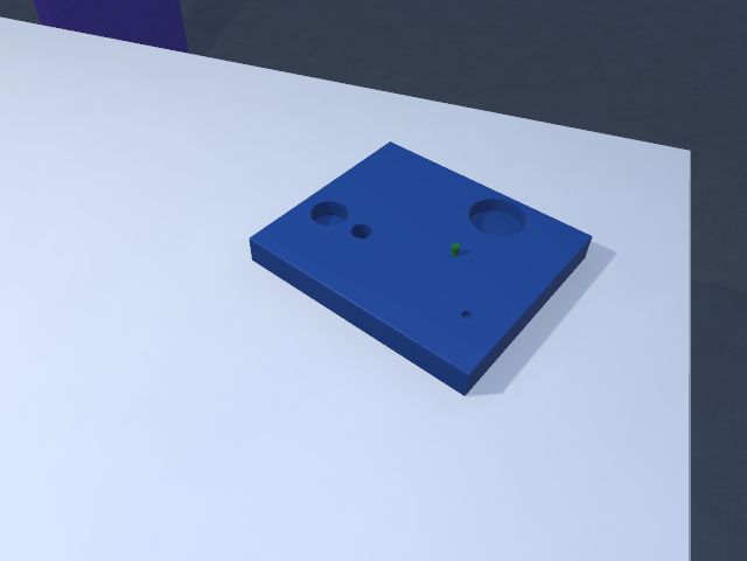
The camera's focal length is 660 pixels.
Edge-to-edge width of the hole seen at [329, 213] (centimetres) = 3
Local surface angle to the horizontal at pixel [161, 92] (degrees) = 0
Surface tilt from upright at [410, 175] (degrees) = 90
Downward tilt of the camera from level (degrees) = 45
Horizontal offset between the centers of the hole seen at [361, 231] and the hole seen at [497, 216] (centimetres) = 11
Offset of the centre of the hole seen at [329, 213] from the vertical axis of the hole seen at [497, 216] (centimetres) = 14
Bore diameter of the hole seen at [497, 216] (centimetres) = 5
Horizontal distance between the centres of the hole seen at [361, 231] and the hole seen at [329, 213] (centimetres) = 3
